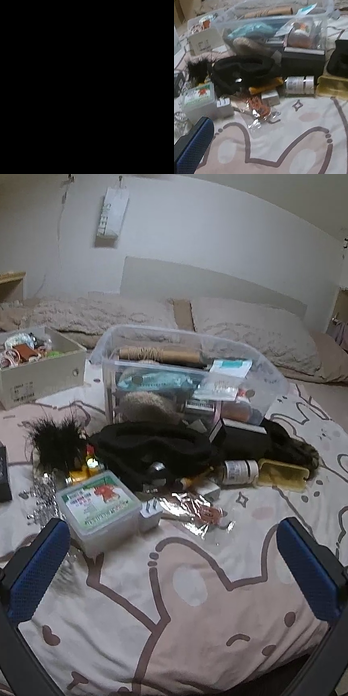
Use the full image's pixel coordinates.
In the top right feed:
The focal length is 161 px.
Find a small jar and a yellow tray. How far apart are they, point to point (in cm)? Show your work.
Small jar: at (297, 86), depth ≈ 41.1 cm
Yellow tray: at (340, 91), depth ≈ 40.9 cm
Offset in the image plane ≈ 11.8 cm
Depth offset = 41.1 − 40.9 = 0.2 cm
Straight-line distance = √(offset in the image plane² + depth offset²) = √(11.8² + 0.2²) = 11.8 cm
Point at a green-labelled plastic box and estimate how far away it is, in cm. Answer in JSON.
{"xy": [200, 99], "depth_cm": 37.4}
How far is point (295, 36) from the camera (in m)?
0.433
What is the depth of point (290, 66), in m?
0.422
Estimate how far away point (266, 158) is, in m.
0.289
